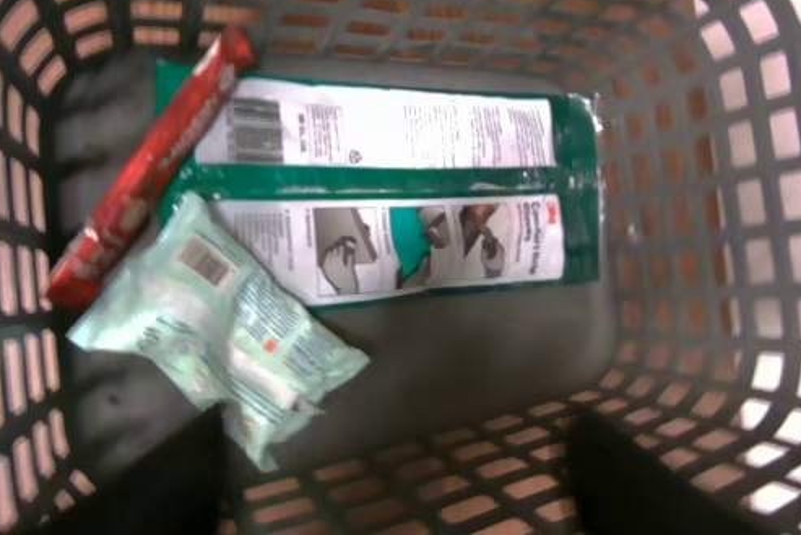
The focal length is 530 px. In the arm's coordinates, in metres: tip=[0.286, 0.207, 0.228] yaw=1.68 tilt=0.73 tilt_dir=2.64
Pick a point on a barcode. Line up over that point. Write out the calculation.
Barcode: pixel (254, 114)
Spot straight below the gripper: (218, 349)
Gap right in the image ≈ 0.015 m
Gap up in the image ≈ 0.128 m
Image right, in the arm's axes = (cos(yaw), sin(yaw)) = (cos(1.68), sin(1.68)) = (-0.109, 0.994)
Image up, in the arm's axes = (-sin(yaw), cos(yaw)) = (-0.994, -0.109)
Move = gap right × image right + gap up × image up = 0.015 × (-0.109, 0.994) + 0.128 × (-0.994, -0.109) = (-0.129, 0.001) m
New position = tip + move = (0.286, 0.207) + (-0.129, 0.001) = (0.157, 0.208) m
Distance to move = √((-0.129)² + 0.001²) = 0.129 m
Lined up already (within 0.02 m)? 0.129 ≥ 0.02, so no
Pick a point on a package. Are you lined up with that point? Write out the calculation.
Package: pixel (192, 309)
Spot straight below the gripper: (218, 349)
Gap right in the image ≈ -0.013 m
Gap up in the image ≈ 0.020 m
Image right, in the arm's axes = (cos(yaw), sin(yaw)) = (cos(1.68), sin(1.68)) = (-0.109, 0.994)
Image up, in the arm's axes = (-sin(yaw), cos(yaw)) = (-0.994, -0.109)
Move = gap right × image right + gap up × image up = -0.013 × (-0.109, 0.994) + 0.020 × (-0.994, -0.109) = (-0.018, -0.015) m
New position = tip + move = (0.286, 0.207) + (-0.018, -0.015) = (0.268, 0.192) m
Distance to move = √((-0.018)² + (-0.015)²) = 0.023 m
Lined up (within 0.02 m)? 0.023 ≥ 0.02, so no
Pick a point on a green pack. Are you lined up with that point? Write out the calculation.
Green pack: pixel (395, 192)
Spot straight below the gripper: (218, 349)
Gap right in the image ≈ 0.102 m
Gap up in the image ≈ 0.092 m
Image right, in the arm's axes = (cos(yaw), sin(yaw)) = (cos(1.68), sin(1.68)) = (-0.109, 0.994)
Image up, in the arm's axes = (-sin(yaw), cos(yaw)) = (-0.994, -0.109)
Move = gap right × image right + gap up × image up = 0.102 × (-0.109, 0.994) + 0.092 × (-0.994, -0.109) = (-0.103, 0.091) m
New position = tip + move = (0.286, 0.207) + (-0.103, 0.091) = (0.183, 0.298) m
Distance to move = √((-0.103)² + 0.091²) = 0.137 m
Lined up (within 0.02 m)? 0.137 ≥ 0.02, so no
